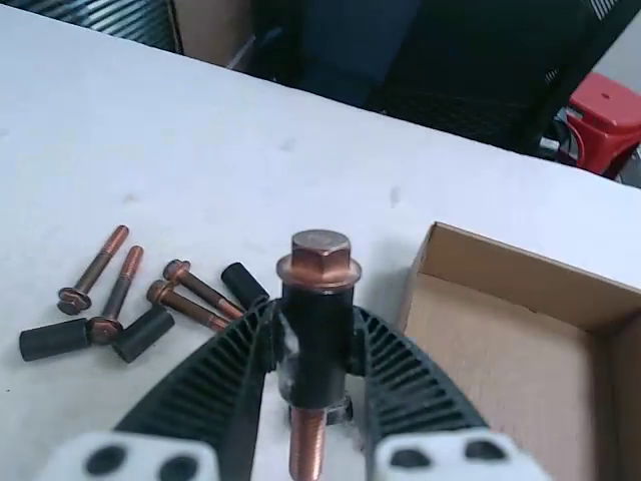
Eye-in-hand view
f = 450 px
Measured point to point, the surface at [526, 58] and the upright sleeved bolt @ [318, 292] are 69.9 centimetres apart.
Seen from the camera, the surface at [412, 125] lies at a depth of 50.8 centimetres.
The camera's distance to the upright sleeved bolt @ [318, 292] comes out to 11.5 centimetres.
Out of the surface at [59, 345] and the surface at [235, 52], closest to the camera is the surface at [59, 345].
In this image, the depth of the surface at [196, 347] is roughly 28.6 centimetres.
